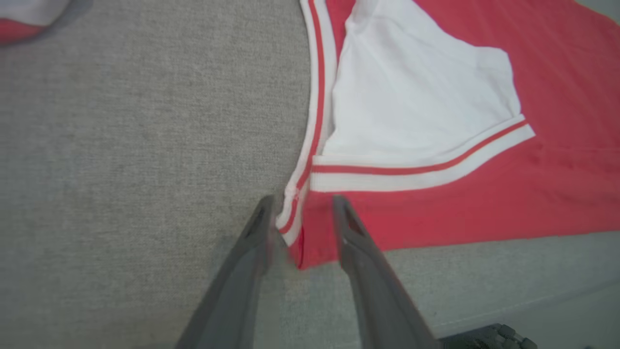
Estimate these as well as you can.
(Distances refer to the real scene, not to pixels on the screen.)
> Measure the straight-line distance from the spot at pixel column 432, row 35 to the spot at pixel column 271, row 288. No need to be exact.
18 centimeters
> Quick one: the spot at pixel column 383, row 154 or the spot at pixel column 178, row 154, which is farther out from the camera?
the spot at pixel column 383, row 154
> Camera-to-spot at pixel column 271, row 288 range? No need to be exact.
11 centimeters
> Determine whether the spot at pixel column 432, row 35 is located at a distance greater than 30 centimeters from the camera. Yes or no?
no
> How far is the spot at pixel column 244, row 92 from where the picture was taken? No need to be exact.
12 centimeters
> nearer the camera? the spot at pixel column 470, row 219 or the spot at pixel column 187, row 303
the spot at pixel column 187, row 303
